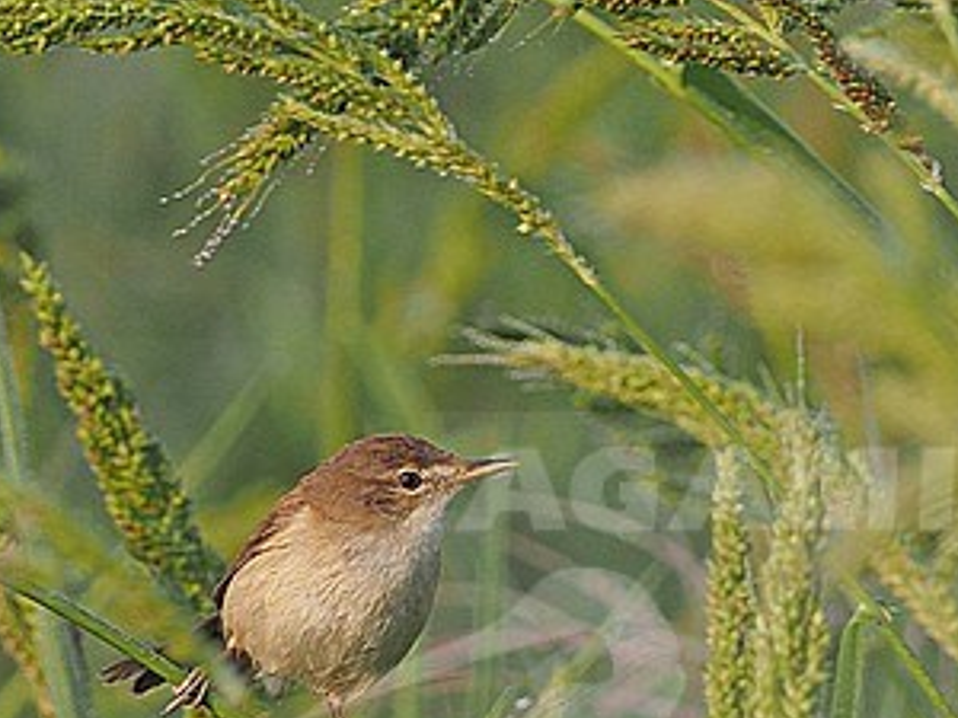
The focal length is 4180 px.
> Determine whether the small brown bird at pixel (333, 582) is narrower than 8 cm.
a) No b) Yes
b
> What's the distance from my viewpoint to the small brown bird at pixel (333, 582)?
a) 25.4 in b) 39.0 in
b
